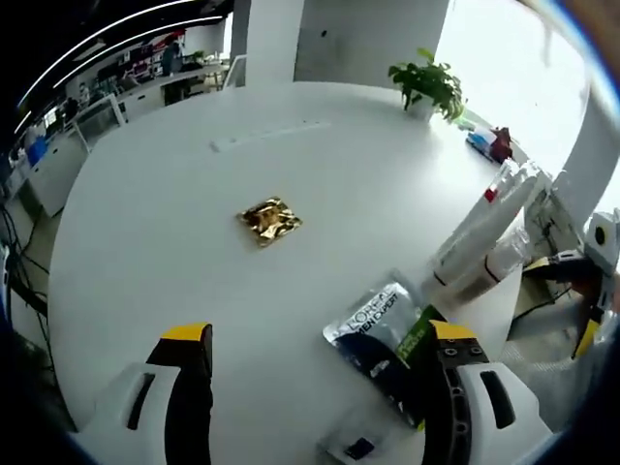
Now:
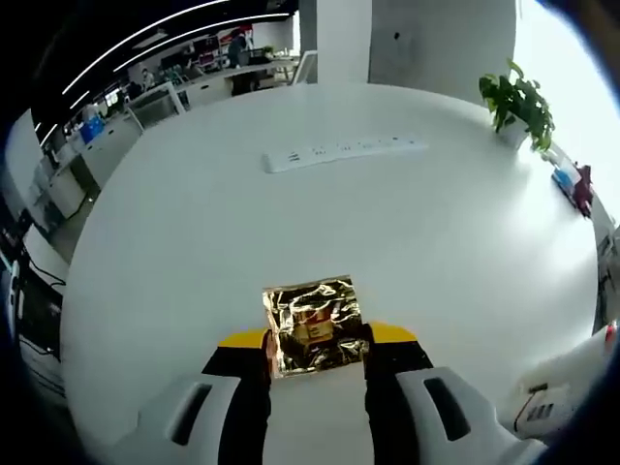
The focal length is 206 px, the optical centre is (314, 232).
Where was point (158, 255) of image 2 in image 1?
[143, 213]
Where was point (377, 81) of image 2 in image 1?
[302, 79]
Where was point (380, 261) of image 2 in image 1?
[299, 187]
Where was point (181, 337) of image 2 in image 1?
[171, 255]
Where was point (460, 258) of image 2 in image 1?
[359, 183]
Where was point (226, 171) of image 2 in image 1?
[185, 155]
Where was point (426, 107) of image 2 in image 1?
[342, 96]
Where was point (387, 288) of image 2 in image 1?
[306, 200]
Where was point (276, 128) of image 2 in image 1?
[218, 123]
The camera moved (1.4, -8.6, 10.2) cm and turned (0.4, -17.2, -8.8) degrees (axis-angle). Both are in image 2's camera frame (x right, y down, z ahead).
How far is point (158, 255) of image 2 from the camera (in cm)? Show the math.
Match in image 1: (143, 213)
Lens distortion: too large to triangulate
Estimated depth ≈ 19.1 cm
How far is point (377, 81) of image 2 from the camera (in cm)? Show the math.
Match in image 1: (302, 79)
Lens distortion: too large to triangulate
Estimated depth ≈ 239.4 cm
